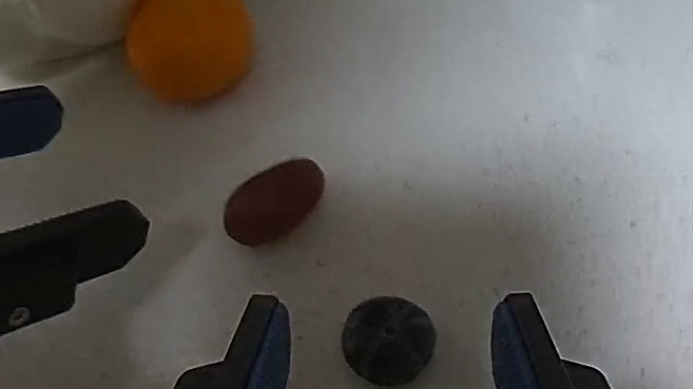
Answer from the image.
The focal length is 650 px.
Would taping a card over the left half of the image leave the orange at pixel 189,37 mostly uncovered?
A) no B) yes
A
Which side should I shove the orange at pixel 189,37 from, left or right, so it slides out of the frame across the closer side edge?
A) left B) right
B
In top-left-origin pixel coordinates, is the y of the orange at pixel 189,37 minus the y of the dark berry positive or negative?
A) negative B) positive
A
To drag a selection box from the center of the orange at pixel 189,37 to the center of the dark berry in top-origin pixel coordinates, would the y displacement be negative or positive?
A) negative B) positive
B
